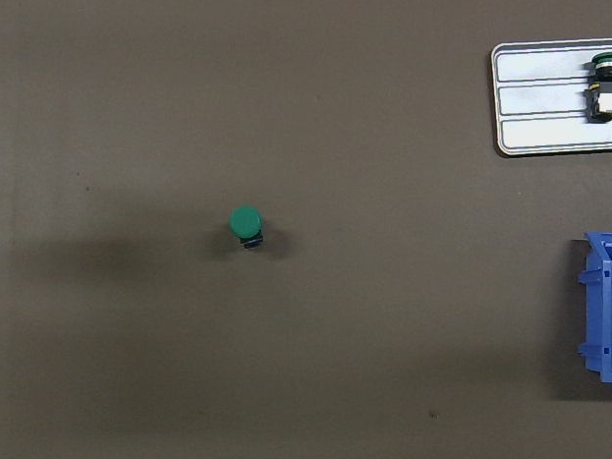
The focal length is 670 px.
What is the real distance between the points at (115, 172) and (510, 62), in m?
0.530
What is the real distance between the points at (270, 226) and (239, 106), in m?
0.164
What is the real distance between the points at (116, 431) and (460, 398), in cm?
43.1
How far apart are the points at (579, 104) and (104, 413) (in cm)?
72.1
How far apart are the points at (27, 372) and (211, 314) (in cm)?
23.9
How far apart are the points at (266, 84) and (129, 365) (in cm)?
40.0
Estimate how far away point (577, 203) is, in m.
0.859
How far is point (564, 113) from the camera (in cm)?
87.2
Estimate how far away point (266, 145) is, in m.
0.870
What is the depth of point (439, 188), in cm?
86.2
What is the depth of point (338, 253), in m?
0.851
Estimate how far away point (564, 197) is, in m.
0.861
